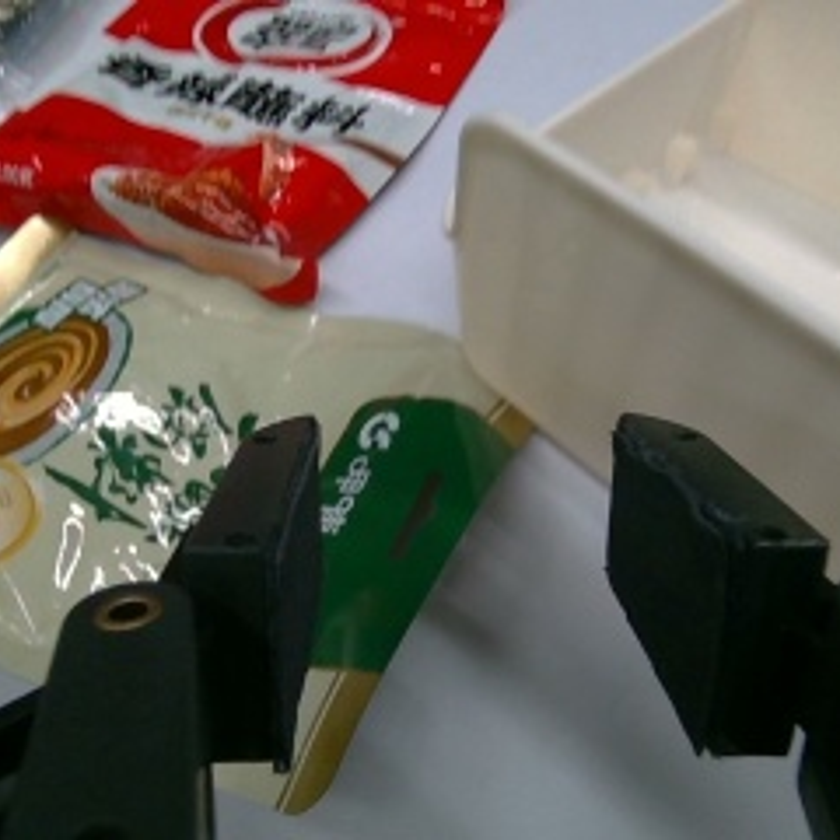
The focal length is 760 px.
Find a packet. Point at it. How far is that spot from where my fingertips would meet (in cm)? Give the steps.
Where the fingertips would meet: at (462, 464), depth ≈ 11.2 cm
Packet: at (22, 456), depth ≈ 19.1 cm
Forward = object depth − fingertip depth = 19.1 − 11.2 = 7.9 cm
Right of the fingertips ≈ -10.4 cm
Down from the fingertips ≈ 0.3 cm
Straight-line distance = √(forward² + right² + down²) = √(7.9² + (-10.4)² + 0.3²) = 13.1 cm
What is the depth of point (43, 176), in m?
0.241
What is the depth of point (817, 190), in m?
0.242
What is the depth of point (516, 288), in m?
0.161
